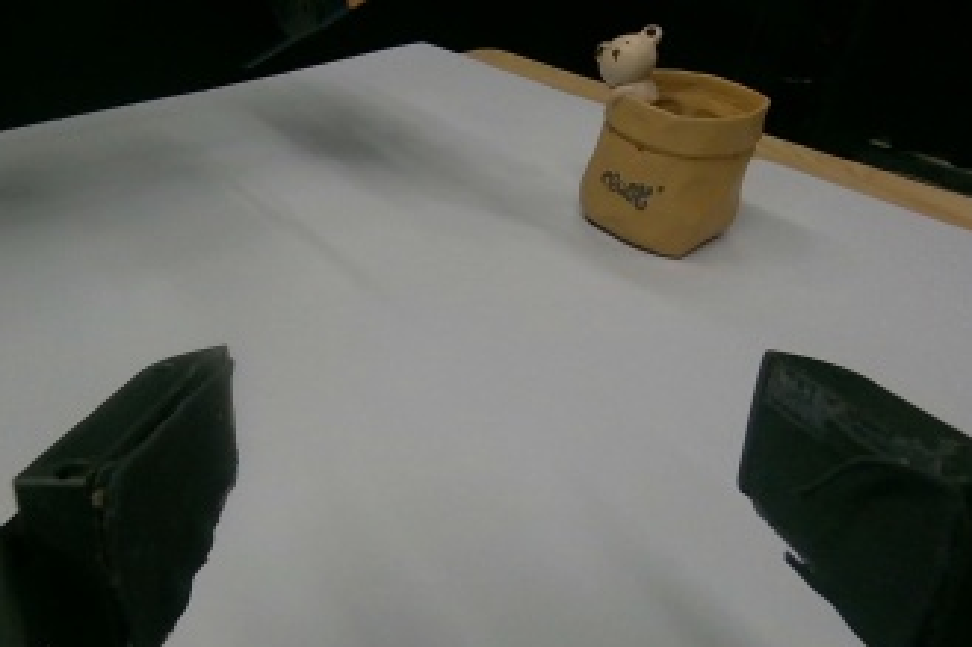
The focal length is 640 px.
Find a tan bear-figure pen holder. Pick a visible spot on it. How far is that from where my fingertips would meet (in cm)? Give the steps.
Where the fingertips would meet: pixel (475, 391), depth: about 11.2 cm
Tan bear-figure pen holder: pixel (663, 181), depth: about 32.4 cm
Forward = object depth - fingertip depth = 32.4 - 11.2 = 21.2 cm
Right of the fingertips: about 11.2 cm
Down from the fingertips: about -9.4 cm
Straight-line distance = sqrt(forward^2 + right^2 + down^2) = sqrt(21.2^2 + 11.2^2 + (-9.4)^2) = 25.8 cm
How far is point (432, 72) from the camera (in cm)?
61.4
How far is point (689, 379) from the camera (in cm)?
27.4
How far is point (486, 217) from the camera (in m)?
0.389
